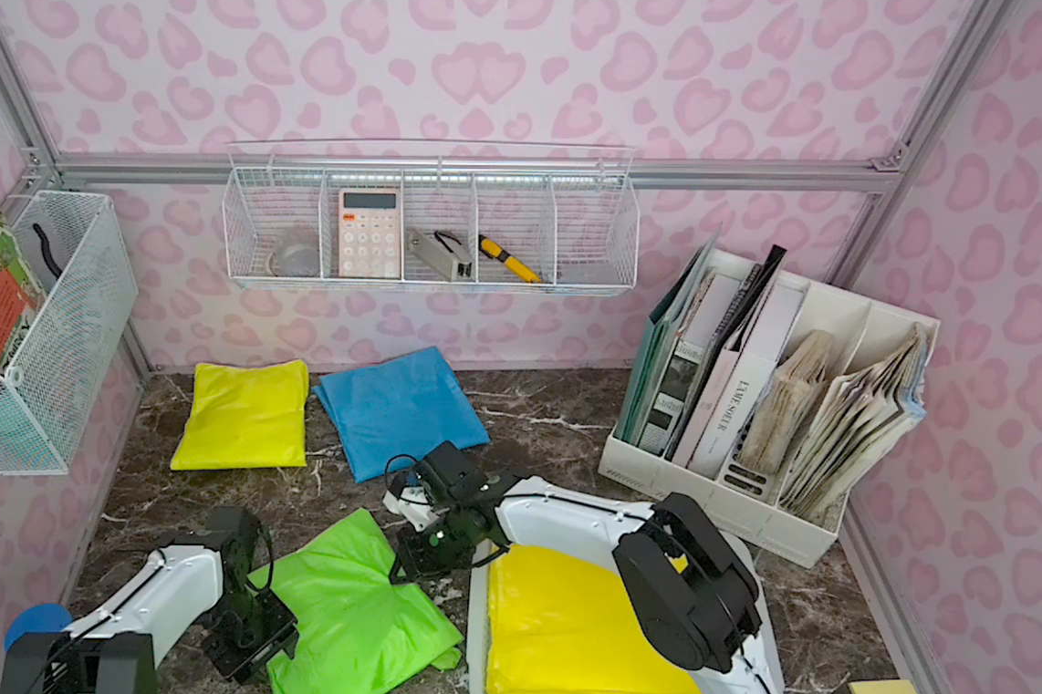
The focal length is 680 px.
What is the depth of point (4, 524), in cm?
90.3
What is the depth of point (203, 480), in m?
1.086
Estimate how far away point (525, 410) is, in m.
1.170
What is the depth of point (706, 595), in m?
0.586
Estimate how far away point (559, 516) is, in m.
0.673
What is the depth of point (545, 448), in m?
1.117
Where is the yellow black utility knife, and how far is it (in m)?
(490, 246), 1.014 m
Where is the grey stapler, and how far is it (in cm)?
(451, 259), 90.8 cm
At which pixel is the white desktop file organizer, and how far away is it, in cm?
(756, 393), 90.7 cm
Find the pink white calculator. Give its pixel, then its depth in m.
(369, 215), 0.966 m
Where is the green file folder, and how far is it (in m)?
(661, 329), 0.858 m
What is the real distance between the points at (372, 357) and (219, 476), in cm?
35.1
